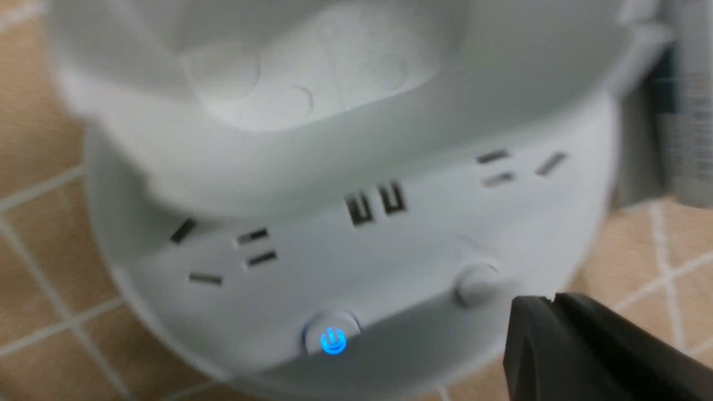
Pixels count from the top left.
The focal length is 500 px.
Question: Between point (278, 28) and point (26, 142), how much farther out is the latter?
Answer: The gap is 2.9 centimetres.

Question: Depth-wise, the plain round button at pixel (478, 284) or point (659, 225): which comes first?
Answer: Closer: the plain round button at pixel (478, 284)

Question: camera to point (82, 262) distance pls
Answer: Depth: 15.8 centimetres.

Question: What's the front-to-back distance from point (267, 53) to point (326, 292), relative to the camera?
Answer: Around 2.4 centimetres deeper.

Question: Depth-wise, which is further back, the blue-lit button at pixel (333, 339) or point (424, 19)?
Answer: The blue-lit button at pixel (333, 339) is farther.

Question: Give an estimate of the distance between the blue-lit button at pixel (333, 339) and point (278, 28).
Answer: Around 8.4 centimetres.

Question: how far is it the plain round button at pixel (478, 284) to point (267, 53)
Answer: Estimated: 8.6 centimetres.

